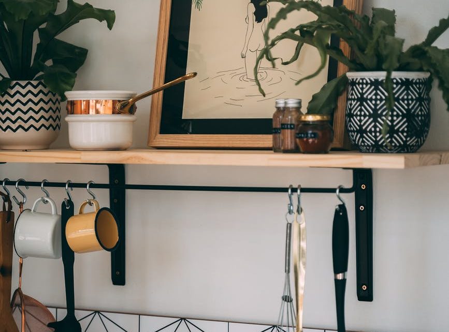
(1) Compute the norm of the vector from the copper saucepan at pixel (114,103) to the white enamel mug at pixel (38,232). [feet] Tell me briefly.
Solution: Roughly 1 ft.
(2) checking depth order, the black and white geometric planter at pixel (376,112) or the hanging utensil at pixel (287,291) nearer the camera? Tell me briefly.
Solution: The black and white geometric planter is closest.
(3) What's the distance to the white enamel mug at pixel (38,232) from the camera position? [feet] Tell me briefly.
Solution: I'd say 5 ft.
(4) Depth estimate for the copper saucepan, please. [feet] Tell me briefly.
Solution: Approximately 5 ft.
